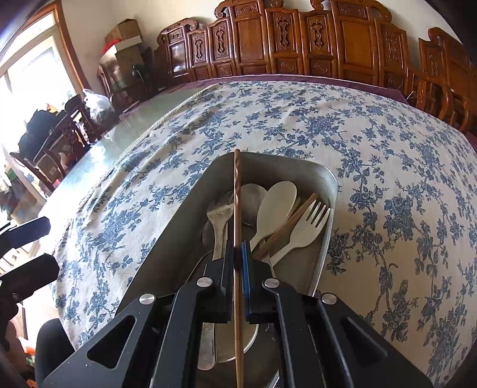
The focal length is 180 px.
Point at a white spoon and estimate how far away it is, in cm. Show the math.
Position in the image: (277, 203)
Opposite edges: (257, 210), (285, 222)
Size in pixels = √((285 - 257)² + (222 - 210)²) = 30 px
Physical size ≈ 2.9 cm
Distance from the camera = focal length · physical size / size in pixels = 180 · 2.9 / 30 = 17.4 cm
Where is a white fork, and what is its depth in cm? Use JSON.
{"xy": [310, 221], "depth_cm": 16.4}
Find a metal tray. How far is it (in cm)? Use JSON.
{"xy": [329, 191], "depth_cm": 14.7}
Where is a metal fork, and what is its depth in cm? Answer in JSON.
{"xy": [221, 215], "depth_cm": 16.5}
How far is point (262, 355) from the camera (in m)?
0.11
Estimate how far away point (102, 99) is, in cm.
122.0
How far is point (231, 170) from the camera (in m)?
0.20
